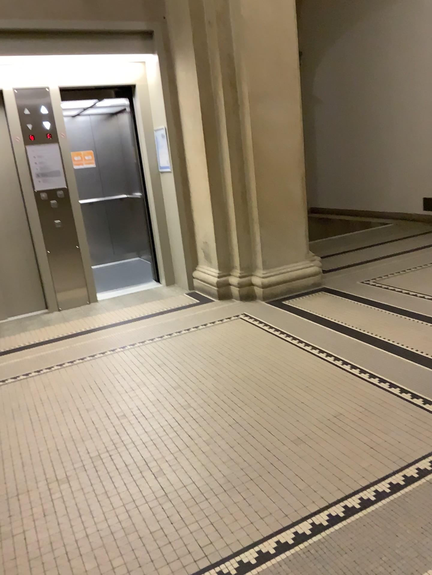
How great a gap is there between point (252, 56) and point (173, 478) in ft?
11.6

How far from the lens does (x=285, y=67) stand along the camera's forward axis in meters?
4.42

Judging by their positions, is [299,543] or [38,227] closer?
[299,543]

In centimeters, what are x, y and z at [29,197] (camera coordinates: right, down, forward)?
(-185, -84, 478)

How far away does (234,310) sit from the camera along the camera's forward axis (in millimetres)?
4340

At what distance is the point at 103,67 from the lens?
4777 millimetres

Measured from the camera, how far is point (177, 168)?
4973mm

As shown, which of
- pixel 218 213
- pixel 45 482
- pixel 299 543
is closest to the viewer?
pixel 299 543

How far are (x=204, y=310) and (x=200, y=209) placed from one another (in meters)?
1.09

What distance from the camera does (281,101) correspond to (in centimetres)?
443

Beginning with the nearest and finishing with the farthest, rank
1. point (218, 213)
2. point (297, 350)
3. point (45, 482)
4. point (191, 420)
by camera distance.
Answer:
point (45, 482), point (191, 420), point (297, 350), point (218, 213)

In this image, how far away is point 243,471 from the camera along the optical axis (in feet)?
7.06

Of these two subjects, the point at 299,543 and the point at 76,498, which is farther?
the point at 76,498

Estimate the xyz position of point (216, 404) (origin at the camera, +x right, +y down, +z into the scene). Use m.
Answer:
(0.01, 0.72, 2.78)

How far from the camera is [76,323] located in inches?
177

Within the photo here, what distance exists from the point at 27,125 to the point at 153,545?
4118 millimetres

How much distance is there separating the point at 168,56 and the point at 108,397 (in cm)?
335

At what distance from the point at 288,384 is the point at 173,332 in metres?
1.35

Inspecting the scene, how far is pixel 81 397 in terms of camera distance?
304 centimetres

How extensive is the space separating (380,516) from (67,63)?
4591 millimetres

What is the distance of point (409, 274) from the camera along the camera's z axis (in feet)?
15.7

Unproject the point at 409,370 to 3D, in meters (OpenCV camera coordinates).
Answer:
(1.18, 0.54, 2.91)

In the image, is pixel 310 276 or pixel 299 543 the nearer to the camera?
pixel 299 543
